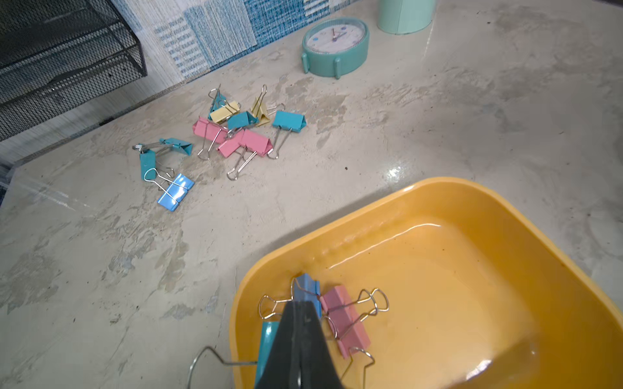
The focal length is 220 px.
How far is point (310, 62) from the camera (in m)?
0.403
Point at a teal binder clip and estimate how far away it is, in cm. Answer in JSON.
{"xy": [182, 146], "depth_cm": 37.1}
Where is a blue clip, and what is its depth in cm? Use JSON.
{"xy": [243, 119], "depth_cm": 34.6}
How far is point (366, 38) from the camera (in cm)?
38.1
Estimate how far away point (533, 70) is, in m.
0.322
